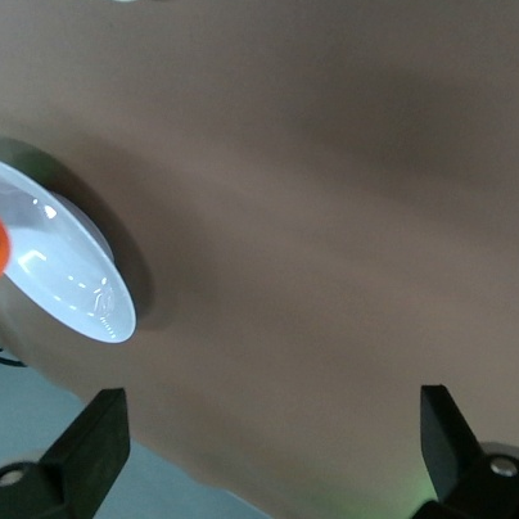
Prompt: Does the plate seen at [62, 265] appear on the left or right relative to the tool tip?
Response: Left

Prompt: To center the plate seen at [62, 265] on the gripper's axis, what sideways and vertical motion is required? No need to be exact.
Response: Left: 24 cm / down: 3 cm

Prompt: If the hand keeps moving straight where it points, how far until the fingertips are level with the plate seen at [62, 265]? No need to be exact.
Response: 35 cm

